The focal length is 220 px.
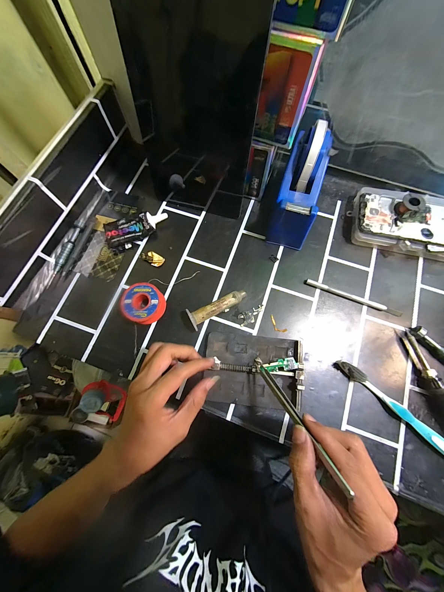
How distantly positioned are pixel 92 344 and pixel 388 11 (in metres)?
0.51

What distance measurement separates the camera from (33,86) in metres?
0.57

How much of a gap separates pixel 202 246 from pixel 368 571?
133.6 centimetres

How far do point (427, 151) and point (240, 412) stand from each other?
1.457 feet

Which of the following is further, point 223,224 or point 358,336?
point 223,224

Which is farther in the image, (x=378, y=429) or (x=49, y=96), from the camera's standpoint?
(x=49, y=96)

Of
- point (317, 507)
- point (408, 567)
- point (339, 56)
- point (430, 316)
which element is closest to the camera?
point (317, 507)

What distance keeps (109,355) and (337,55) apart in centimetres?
47.3

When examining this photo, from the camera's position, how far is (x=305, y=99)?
228mm

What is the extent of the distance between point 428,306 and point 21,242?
0.58 meters

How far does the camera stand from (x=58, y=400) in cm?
86.7

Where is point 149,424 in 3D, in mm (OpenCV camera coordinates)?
(-67, 119, 200)

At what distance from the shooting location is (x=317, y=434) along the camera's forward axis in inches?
7.49

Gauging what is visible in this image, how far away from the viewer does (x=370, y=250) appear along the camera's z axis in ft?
1.14

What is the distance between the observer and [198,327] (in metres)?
0.31

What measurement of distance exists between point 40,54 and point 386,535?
3.518 feet

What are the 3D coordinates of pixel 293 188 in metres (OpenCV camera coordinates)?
(0.106, -0.160, 0.321)

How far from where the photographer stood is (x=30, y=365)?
861 millimetres

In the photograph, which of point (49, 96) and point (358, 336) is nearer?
point (358, 336)

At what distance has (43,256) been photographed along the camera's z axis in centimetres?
31.7

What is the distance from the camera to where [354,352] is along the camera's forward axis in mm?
298

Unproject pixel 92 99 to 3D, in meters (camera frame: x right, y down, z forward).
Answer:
(-0.187, -0.283, 0.312)

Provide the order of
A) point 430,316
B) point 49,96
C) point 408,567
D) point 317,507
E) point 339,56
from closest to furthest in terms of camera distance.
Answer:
point 317,507 < point 339,56 < point 430,316 < point 49,96 < point 408,567
